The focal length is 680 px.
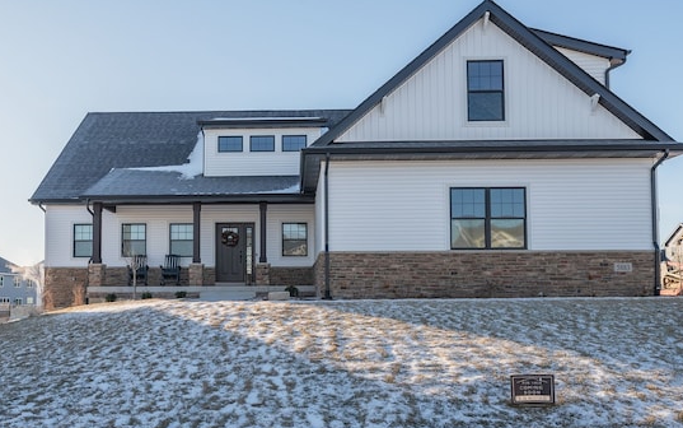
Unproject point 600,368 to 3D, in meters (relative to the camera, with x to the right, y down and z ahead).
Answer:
(3.77, 2.24, 9.76)

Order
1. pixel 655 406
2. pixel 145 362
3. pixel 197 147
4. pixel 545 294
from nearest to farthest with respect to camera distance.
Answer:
pixel 655 406 < pixel 145 362 < pixel 545 294 < pixel 197 147

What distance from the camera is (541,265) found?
52.6 feet

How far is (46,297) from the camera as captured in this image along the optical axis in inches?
942

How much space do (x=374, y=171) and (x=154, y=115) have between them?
16.1 m

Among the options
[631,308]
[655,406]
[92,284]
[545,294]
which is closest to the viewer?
[655,406]

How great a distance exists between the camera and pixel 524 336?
1130cm

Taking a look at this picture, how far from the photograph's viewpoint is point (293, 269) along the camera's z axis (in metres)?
23.3

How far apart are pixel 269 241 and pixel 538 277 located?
34.2 feet

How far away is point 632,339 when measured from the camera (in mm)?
11212

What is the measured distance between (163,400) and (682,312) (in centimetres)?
999

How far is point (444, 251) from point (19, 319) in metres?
10.4

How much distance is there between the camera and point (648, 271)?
16023mm

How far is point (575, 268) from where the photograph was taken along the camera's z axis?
16007 millimetres

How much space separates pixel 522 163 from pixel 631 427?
9.16 m

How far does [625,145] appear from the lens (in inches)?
617

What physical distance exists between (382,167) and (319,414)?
878 centimetres

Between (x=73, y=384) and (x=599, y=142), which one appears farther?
(x=599, y=142)

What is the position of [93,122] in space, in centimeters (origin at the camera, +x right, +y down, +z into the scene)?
(-1068, -392, 2926)

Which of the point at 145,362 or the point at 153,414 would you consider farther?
the point at 145,362

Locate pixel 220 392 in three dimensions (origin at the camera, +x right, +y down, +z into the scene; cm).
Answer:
(-163, 241, 916)

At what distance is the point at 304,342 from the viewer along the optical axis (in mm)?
11107

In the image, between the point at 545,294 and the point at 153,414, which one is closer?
the point at 153,414
